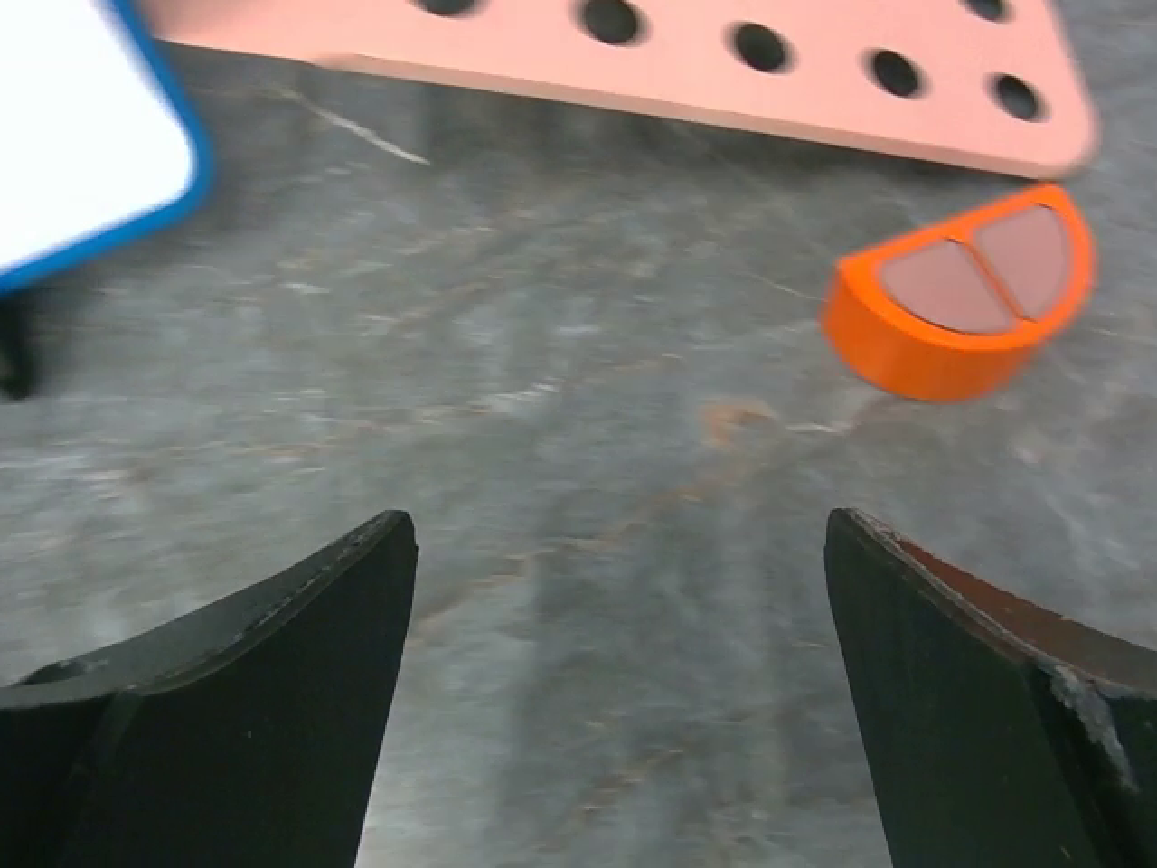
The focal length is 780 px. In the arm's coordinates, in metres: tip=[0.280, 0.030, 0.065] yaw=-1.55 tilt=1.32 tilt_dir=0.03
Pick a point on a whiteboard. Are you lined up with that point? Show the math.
Whiteboard: at (33, 131)
Where the gripper would land if lowered vertically: (636, 592)
Error right in the picture ~ -0.159 m
Error up in the picture ~ 0.113 m
Picture right, in the arm's axes = (cos(yaw), sin(yaw)) = (cos(-1.55), sin(-1.55)) = (0.021, -1.000)
Picture up, in the arm's axes = (-sin(yaw), cos(yaw)) = (1.000, 0.021)
Move = error right * picture right + error up * picture up = -0.159 * (0.021, -1.000) + 0.113 * (1.000, 0.021) = (0.110, 0.161) m
Goal = tip + move = (0.280, 0.030) + (0.110, 0.161) = (0.390, 0.191) m
Distance to move = sqrt(0.110**2 + 0.161**2) = 0.195 m
Lined up (within 0.02 m)? 0.195 >= 0.02, so no
